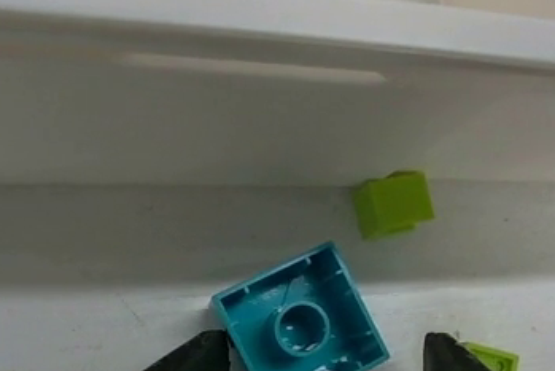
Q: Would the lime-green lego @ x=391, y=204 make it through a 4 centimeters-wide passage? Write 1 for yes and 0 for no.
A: 1
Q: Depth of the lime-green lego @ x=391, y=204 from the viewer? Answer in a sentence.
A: From the lens, the lime-green lego @ x=391, y=204 is about 16.3 centimeters away.
